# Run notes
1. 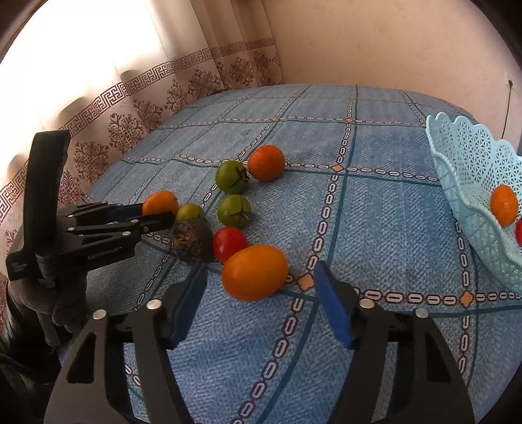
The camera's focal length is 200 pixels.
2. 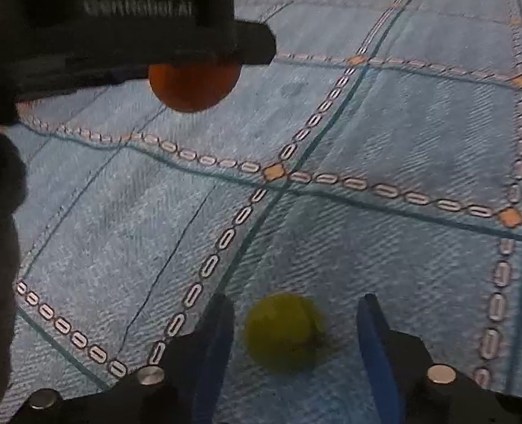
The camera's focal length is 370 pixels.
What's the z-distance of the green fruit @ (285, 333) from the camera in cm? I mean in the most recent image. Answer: I'd say 12.0 centimeters.
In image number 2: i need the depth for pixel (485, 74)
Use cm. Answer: Roughly 21.7 centimeters from the viewpoint.
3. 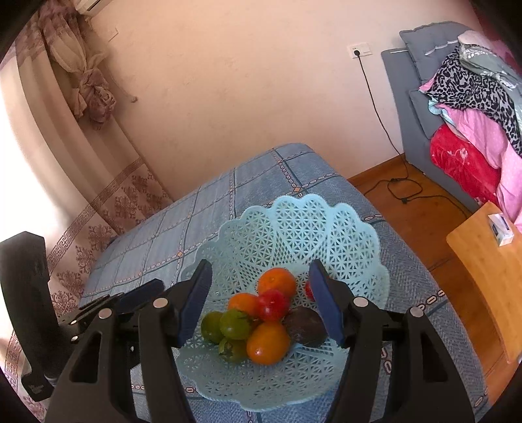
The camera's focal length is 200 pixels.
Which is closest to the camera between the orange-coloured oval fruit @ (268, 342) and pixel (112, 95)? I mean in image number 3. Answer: Going with the orange-coloured oval fruit @ (268, 342).
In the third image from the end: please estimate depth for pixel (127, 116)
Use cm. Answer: The camera is 40.4 centimeters from pixel (127, 116).
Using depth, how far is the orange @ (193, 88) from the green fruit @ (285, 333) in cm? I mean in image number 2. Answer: 9.6 centimeters
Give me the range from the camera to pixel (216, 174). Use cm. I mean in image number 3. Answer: That's 124.5 centimeters.
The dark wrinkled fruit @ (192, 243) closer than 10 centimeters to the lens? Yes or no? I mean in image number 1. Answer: no
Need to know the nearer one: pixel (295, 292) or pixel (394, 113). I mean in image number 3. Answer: Pixel (295, 292), by the look of it.
